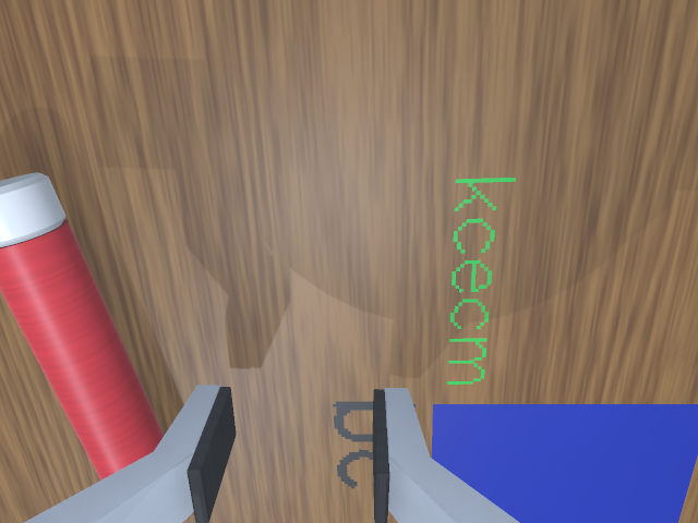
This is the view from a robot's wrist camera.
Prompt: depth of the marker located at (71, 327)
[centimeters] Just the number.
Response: 8.6

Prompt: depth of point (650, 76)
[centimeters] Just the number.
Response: 7.7

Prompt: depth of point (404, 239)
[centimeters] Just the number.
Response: 8.9

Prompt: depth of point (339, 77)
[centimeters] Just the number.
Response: 7.9

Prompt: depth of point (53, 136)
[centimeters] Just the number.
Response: 8.6

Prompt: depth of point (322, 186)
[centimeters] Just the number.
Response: 8.6

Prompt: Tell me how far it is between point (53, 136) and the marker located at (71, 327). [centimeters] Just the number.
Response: 3.2

